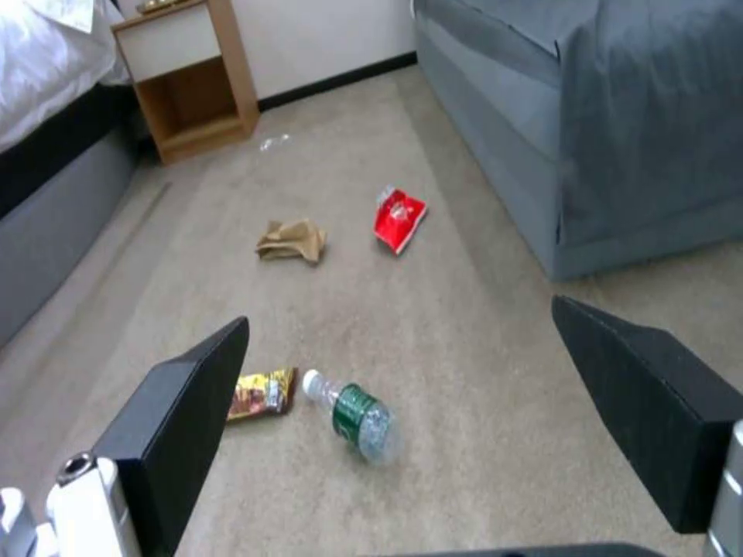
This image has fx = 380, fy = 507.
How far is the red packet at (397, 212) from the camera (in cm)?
92.8
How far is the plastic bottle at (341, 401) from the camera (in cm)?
53.6
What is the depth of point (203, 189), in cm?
138.0
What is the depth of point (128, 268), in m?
1.089
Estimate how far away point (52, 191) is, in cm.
114.6
